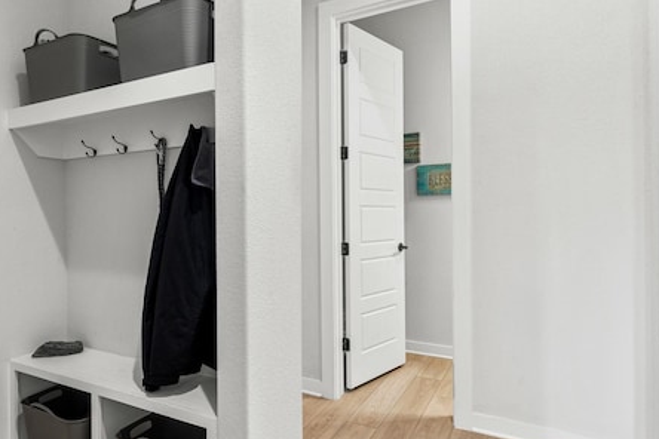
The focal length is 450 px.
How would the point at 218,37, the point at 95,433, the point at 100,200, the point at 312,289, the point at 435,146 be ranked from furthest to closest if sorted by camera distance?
the point at 435,146 → the point at 312,289 → the point at 100,200 → the point at 95,433 → the point at 218,37

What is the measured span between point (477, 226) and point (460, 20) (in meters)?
1.04

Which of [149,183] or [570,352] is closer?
[149,183]

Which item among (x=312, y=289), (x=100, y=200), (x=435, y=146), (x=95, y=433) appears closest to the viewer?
(x=95, y=433)

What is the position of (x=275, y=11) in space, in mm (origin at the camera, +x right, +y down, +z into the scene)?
(-182, -680, 1457)

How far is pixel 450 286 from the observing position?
3.63 m

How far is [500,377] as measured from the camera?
2.30m

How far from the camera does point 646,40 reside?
204cm

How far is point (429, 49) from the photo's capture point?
12.3ft

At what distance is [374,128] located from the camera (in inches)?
119

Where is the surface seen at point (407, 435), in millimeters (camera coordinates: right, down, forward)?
(378, 1077, 2284)

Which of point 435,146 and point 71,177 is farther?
point 435,146

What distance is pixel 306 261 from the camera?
9.13 ft

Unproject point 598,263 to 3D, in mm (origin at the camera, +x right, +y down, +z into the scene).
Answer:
(1188, 196, 2131)

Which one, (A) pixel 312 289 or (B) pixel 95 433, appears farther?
(A) pixel 312 289

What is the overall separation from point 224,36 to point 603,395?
7.13ft

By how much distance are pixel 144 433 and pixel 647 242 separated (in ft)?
7.26

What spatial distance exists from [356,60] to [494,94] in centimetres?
92

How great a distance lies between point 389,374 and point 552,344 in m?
1.26

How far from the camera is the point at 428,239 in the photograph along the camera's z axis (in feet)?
12.2

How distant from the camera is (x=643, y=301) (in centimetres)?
207

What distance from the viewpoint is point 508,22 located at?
2.26 meters

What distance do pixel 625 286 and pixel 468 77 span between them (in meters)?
1.19
